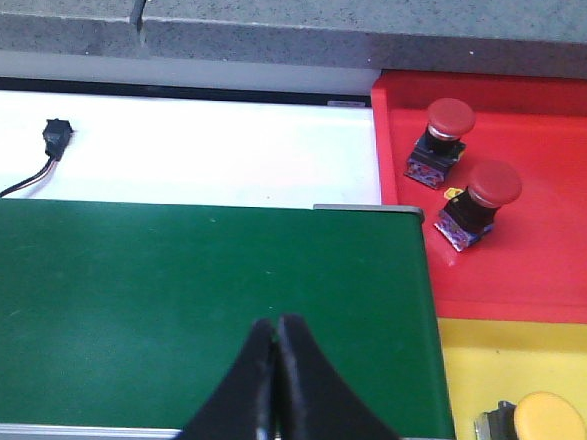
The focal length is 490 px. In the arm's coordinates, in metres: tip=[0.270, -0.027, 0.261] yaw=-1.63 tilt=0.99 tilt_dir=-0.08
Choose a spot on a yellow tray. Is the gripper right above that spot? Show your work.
Yellow tray: pixel (497, 360)
Going straight down, the gripper lands: below the image
Offset right in the image ≈ 0.162 m
Offset up in the image ≈ 0.088 m
Image right, in the arm's axes = (cos(yaw), sin(yaw)) = (cos(-1.63), sin(-1.63)) = (-0.059, -0.998)
Image up, in the arm's axes = (-sin(yaw), cos(yaw)) = (0.998, -0.059)
Move = offset right * image right + offset up * image up = 0.162 * (-0.059, -0.998) + 0.088 * (0.998, -0.059) = (0.078, -0.167) m
Goal = tip + move = (0.270, -0.027) + (0.078, -0.167) = (0.348, -0.194) m
Distance to move = sqrt(0.078^2 + (-0.167)^2) = 0.184 m
Lined up (within 0.02 m)? 0.184 >= 0.02, so no
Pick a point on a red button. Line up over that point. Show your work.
Red button: pixel (450, 115)
Going straight down, the gripper lands: below the image
Offset right in the image ≈ 0.138 m
Offset up in the image ≈ 0.251 m
Image right, in the arm's axes = (cos(yaw), sin(yaw)) = (cos(-1.63), sin(-1.63)) = (-0.059, -0.998)
Image up, in the arm's axes = (-sin(yaw), cos(yaw)) = (0.998, -0.059)
Move = offset right * image right + offset up * image up = 0.138 * (-0.059, -0.998) + 0.251 * (0.998, -0.059) = (0.242, -0.153) m
Goal = tip + move = (0.270, -0.027) + (0.242, -0.153) = (0.512, -0.180) m
Distance to move = sqrt(0.242^2 + (-0.153)^2) = 0.286 m
Lined up before moving (within 0.02 m)? 0.286 >= 0.02, so no
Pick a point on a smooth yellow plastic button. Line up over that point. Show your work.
Smooth yellow plastic button: pixel (550, 427)
Going straight down, the gripper lands: below the image
Offset right in the image ≈ 0.146 m
Offset up in the image ≈ 0.024 m
Image right, in the arm's axes = (cos(yaw), sin(yaw)) = (cos(-1.63), sin(-1.63)) = (-0.059, -0.998)
Image up, in the arm's axes = (-sin(yaw), cos(yaw)) = (0.998, -0.059)
Move = offset right * image right + offset up * image up = 0.146 * (-0.059, -0.998) + 0.024 * (0.998, -0.059) = (0.015, -0.147) m
Goal = tip + move = (0.270, -0.027) + (0.015, -0.147) = (0.285, -0.174) m
Distance to move = sqrt(0.015^2 + (-0.147)^2) = 0.148 m
Lined up before moving (within 0.02 m)? 0.148 >= 0.02, so no
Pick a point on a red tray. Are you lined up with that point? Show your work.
Red tray: pixel (530, 272)
Going straight down, the gripper lands: below the image
Offset right in the image ≈ 0.206 m
Offset up in the image ≈ 0.157 m
Image right, in the arm's axes = (cos(yaw), sin(yaw)) = (cos(-1.63), sin(-1.63)) = (-0.059, -0.998)
Image up, in the arm's axes = (-sin(yaw), cos(yaw)) = (0.998, -0.059)
Move = offset right * image right + offset up * image up = 0.206 * (-0.059, -0.998) + 0.157 * (0.998, -0.059) = (0.145, -0.215) m
Goal = tip + move = (0.270, -0.027) + (0.145, -0.215) = (0.415, -0.242) m
Distance to move = sqrt(0.145^2 + (-0.215)^2) = 0.259 m
Lined up (within 0.02 m)? 0.259 >= 0.02, so no
